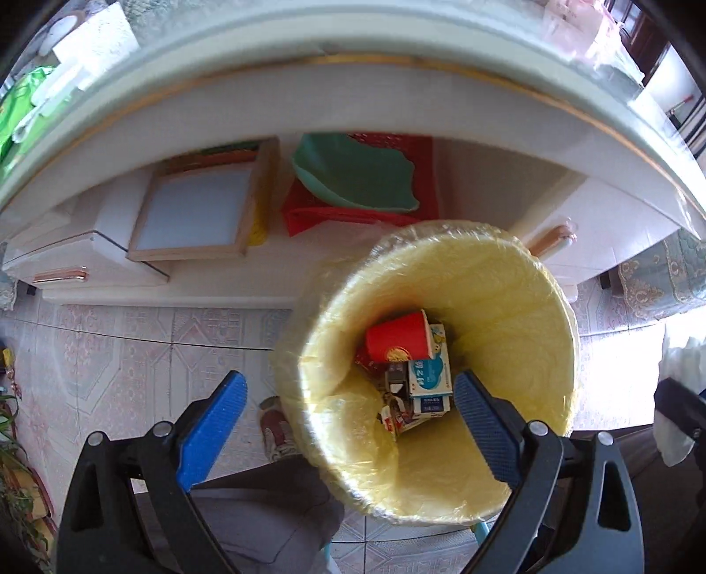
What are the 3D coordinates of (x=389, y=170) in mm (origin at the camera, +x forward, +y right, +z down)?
(410, 66, -209)

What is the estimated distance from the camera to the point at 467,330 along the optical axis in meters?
0.350

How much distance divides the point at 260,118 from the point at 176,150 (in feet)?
0.144

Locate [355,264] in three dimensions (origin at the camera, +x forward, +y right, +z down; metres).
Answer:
(0.199, 0.004, -0.024)

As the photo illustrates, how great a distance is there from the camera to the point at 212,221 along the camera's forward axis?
0.981 ft

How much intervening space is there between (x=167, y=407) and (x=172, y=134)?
1.878 feet

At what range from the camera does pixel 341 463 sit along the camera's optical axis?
0.172 meters

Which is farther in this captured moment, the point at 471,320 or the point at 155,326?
the point at 155,326

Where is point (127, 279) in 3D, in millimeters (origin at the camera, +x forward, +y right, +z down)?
(352, -385, -32)

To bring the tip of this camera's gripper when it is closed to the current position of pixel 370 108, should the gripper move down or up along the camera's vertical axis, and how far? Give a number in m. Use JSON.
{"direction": "up", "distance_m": 0.098}

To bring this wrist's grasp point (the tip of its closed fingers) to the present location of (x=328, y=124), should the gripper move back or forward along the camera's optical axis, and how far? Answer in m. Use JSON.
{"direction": "back", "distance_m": 0.043}

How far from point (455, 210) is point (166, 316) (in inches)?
23.38

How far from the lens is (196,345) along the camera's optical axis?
0.480m

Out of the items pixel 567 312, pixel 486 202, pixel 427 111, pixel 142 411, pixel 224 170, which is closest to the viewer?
pixel 427 111

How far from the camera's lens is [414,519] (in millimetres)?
154

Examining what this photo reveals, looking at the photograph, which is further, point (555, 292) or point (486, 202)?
point (486, 202)

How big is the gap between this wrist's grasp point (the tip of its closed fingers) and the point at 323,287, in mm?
85

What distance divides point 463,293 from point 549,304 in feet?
0.373

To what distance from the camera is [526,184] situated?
0.642 ft

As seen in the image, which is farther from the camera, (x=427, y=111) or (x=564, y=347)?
(x=564, y=347)

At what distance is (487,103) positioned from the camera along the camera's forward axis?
0.210 ft

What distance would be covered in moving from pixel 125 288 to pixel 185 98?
0.514 m

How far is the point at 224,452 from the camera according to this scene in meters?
0.435

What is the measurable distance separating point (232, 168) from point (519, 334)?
41.9 centimetres

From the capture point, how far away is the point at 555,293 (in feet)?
0.646

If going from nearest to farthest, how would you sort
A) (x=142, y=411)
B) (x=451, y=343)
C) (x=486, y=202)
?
(x=486, y=202) < (x=451, y=343) < (x=142, y=411)

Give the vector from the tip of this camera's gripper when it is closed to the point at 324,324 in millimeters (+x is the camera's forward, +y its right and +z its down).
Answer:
(67, -18, -15)
